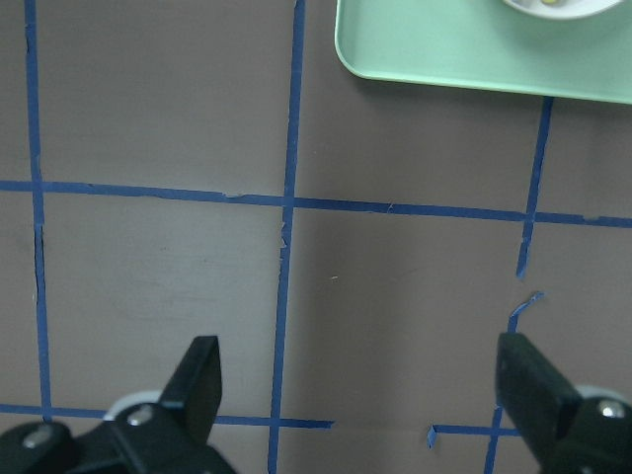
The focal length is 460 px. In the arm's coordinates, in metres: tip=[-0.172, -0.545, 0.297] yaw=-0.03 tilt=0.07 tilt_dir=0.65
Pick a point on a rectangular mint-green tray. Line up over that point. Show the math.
Rectangular mint-green tray: pixel (461, 43)
Spot straight below the gripper: (327, 226)
Gap right in the picture: about 0.125 m
Gap up in the picture: about 0.166 m
Picture right, in the arm's axes = (cos(yaw), sin(yaw)) = (cos(-0.03), sin(-0.03)) = (1.000, -0.030)
Picture up, in the arm's axes = (-sin(yaw), cos(yaw)) = (0.030, 1.000)
Move = gap right * picture right + gap up * picture up = 0.125 * (1.000, -0.030) + 0.166 * (0.030, 1.000) = (0.130, 0.162) m
New position = tip + move = (-0.172, -0.545) + (0.130, 0.162) = (-0.042, -0.383) m
Length of the move = sqrt(0.130^2 + 0.162^2) = 0.208 m
Lined up to begin with (within 0.02 m)? 0.208 >= 0.02, so no
